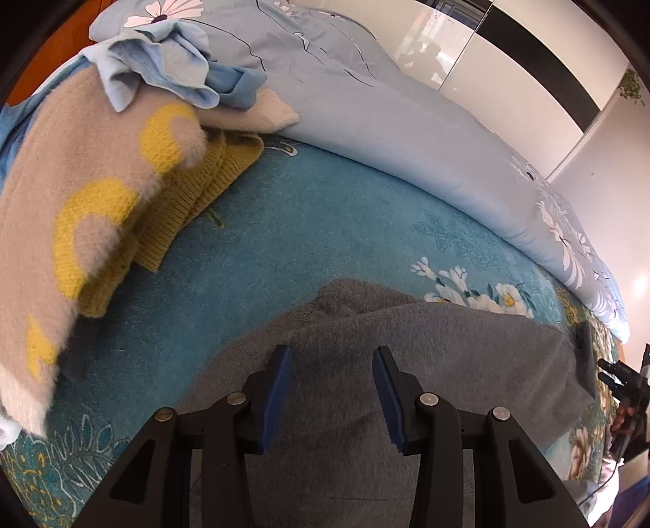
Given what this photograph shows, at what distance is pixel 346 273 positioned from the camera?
0.738 feet

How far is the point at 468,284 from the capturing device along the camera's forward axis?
0.905 feet

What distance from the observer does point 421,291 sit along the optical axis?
247 millimetres

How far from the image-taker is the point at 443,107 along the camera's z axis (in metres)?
0.629

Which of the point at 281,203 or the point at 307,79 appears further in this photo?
the point at 307,79

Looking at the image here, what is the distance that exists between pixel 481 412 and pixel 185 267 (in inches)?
11.24

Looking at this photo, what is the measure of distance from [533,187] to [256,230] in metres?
0.759

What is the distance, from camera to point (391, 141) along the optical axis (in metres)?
0.301

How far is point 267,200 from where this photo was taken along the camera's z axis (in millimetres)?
240

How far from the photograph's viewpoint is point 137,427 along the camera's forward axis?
0.110 metres

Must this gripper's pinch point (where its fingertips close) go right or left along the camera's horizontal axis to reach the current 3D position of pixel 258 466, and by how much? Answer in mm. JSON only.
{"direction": "left", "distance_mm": 38}

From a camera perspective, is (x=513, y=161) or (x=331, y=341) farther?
(x=513, y=161)

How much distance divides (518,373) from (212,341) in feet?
1.001

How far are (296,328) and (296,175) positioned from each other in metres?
0.202

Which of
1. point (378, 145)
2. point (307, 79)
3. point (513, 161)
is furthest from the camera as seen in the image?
point (513, 161)

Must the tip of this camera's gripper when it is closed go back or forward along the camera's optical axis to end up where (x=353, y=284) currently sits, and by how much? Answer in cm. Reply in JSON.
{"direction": "forward", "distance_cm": 4.3}

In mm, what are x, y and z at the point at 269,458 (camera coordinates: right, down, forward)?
(-32, 92, 109)

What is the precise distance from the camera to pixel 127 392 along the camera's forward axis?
0.388ft

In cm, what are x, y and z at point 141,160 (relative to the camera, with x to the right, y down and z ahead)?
(-7.9, -5.3, 7.3)

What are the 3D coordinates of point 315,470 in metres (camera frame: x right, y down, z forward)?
(-0.008, 0.102, 0.111)

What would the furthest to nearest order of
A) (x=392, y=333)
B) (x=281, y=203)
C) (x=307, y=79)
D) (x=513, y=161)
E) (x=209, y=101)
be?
(x=513, y=161)
(x=307, y=79)
(x=281, y=203)
(x=392, y=333)
(x=209, y=101)

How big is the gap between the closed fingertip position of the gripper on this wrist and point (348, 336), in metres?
0.019

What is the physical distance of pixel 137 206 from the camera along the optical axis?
77 mm

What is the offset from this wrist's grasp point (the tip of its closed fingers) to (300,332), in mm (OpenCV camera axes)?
(-16, -9, 9)

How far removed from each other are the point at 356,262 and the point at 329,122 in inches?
8.27

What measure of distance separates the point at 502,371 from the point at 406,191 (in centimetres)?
26.4
